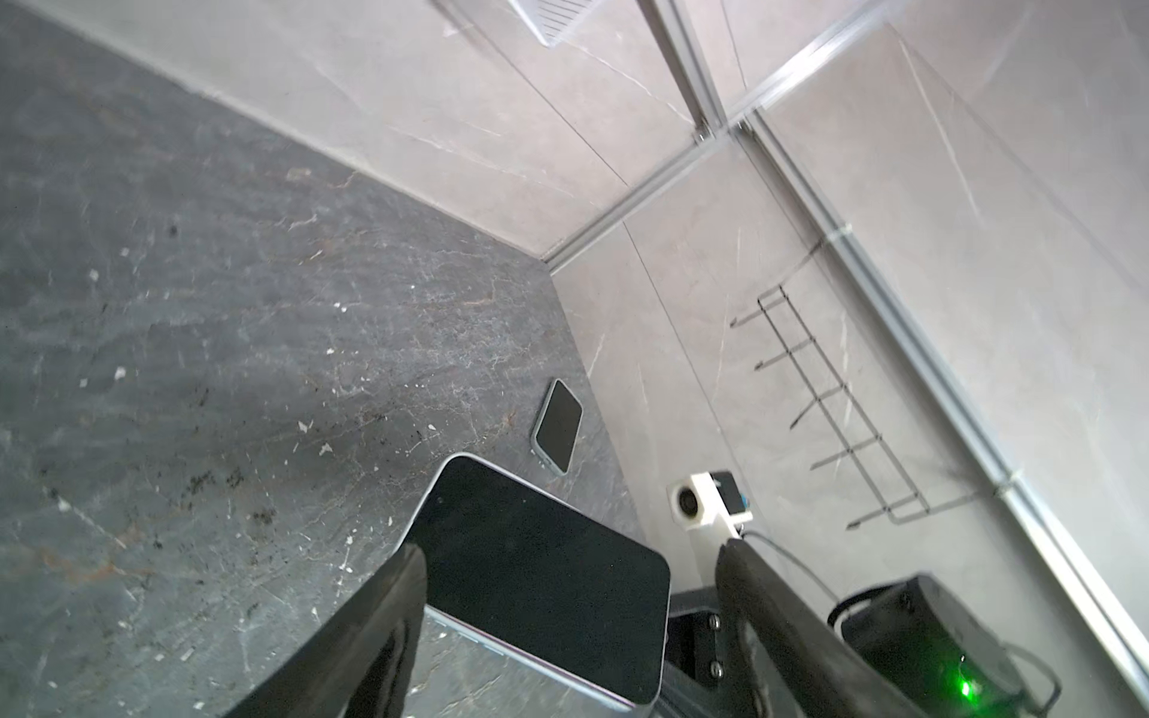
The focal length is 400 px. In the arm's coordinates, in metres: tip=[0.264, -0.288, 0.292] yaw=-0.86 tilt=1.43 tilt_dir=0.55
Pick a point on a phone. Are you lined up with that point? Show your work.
Phone: at (540, 581)
Spot straight below the gripper: below the image
Error right in the image ≈ 0.085 m
Error up in the image ≈ 0.048 m
Image right, in the arm's axes = (cos(yaw), sin(yaw)) = (cos(-0.86), sin(-0.86)) = (0.652, -0.758)
Image up, in the arm's axes = (-sin(yaw), cos(yaw)) = (0.758, 0.652)
Move = error right · image right + error up · image up = 0.085 · (0.652, -0.758) + 0.048 · (0.758, 0.652) = (0.092, -0.033) m
Goal = tip + move = (0.264, -0.288) + (0.092, -0.033) = (0.356, -0.321) m
Distance to move = √(0.092² + (-0.033)²) = 0.098 m
Lined up (within 0.02 m)? 0.098 ≥ 0.02, so no
